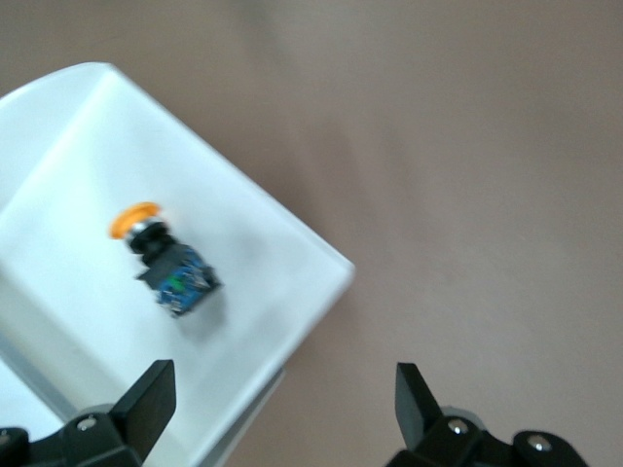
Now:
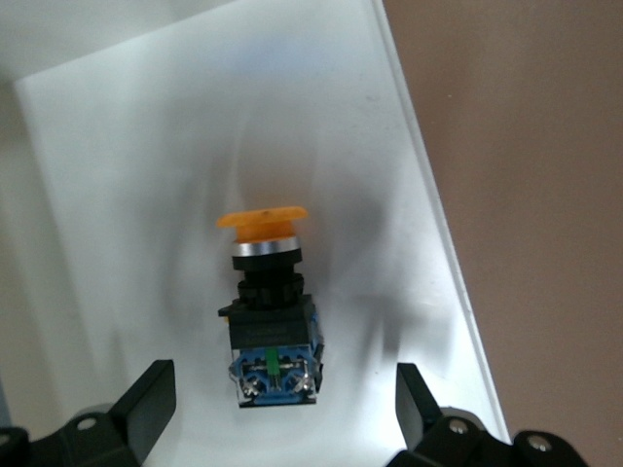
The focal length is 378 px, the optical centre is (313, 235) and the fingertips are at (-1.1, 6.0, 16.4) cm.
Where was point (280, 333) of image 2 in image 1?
[170, 266]
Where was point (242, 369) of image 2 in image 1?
[164, 298]
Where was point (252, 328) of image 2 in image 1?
[155, 272]
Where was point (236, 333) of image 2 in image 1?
[149, 281]
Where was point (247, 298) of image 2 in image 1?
[146, 261]
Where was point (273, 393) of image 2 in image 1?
[186, 299]
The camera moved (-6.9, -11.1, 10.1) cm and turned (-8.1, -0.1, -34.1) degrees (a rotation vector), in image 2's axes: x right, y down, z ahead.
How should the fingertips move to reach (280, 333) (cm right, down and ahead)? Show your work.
Same point in image 1: (170, 266)
Lens distortion: small
Corrected for the turn = (170, 266) rotated by (8.1, 0.1, 34.1) degrees = (192, 129)
Parallax in y = 129 - 333 = -204 px
Pixels from centre = 129 - 235 = -106 px
Depth = (focal length * move down - pixels from centre * move ahead) / parallax = (378 * (-11.1) - (-106) * 10.1) / (-204) = (-4195.8 - (-1070.6)) / (-204) = -3125.2 / (-204) = 15.3 cm
Right of the camera = (x - centre x) * depth / focal length = (280 - 313) * 15.3 / 378 = -1.3 cm
Down from the camera = (y - centre y) * depth / focal length = (333 - 235) * 15.3 / 378 = 4.0 cm
Offset = (right, down, depth) - fingertips = (-1.3, 4.0, 15.3) - (-1.1, 6.0, 16.4) = (-0.2, -2.0, -1.1) cm
Between the fingers? no
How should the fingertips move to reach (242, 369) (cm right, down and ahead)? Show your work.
Same point in image 1: (164, 298)
Lens distortion: small
Corrected for the turn = (164, 298) rotated by (8.1, 0.1, 34.1) degrees = (170, 153)
Parallax in y = 153 - 369 = -216 px
Pixels from centre = 153 - 235 = -82 px
Depth = (focal length * move down - pixels from centre * move ahead) / parallax = (378 * (-11.1) - (-82) * 10.1) / (-216) = (-4195.8 - (-828.2)) / (-216) = -3367.6 / (-216) = 15.6 cm
Right of the camera = (x - centre x) * depth / focal length = (242 - 313) * 15.6 / 378 = -2.9 cm
Down from the camera = (y - centre y) * depth / focal length = (369 - 235) * 15.6 / 378 = 5.5 cm
Offset = (right, down, depth) - fingertips = (-2.9, 5.5, 15.6) - (-1.1, 6.0, 16.4) = (-1.8, -0.5, -0.8) cm
Between the fingers? yes
